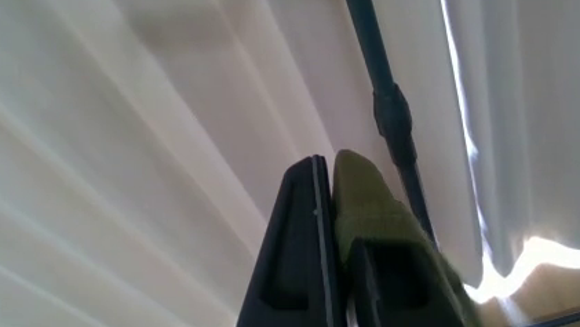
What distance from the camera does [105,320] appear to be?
111.7 centimetres

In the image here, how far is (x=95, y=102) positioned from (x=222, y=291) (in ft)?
1.89

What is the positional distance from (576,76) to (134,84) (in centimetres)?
69.2

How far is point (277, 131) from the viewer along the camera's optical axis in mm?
789

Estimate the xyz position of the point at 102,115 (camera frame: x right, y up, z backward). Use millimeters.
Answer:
(-294, 75, -714)

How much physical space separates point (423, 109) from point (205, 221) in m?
0.48

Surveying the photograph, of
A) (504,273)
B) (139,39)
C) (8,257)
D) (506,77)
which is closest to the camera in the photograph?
(139,39)

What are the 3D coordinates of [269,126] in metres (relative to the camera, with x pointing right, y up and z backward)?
(-0.035, 0.063, -0.779)

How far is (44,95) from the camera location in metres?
0.66

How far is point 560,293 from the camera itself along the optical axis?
1.03 metres

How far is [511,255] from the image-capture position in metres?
1.07

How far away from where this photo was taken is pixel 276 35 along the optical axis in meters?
0.63

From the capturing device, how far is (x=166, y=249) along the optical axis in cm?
94.0

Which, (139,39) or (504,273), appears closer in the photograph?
(139,39)

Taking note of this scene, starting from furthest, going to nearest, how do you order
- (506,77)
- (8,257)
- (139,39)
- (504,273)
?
(504,273) > (8,257) > (506,77) > (139,39)

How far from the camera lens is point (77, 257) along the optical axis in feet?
3.05

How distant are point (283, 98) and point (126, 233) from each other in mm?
429

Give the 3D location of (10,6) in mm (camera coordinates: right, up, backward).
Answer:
(-356, 199, -585)

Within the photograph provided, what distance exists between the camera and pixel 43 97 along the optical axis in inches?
26.08

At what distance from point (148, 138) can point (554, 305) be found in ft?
3.20

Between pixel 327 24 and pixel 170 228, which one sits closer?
pixel 327 24

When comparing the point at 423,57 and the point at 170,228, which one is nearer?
the point at 423,57

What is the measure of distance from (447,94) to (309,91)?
0.22 m
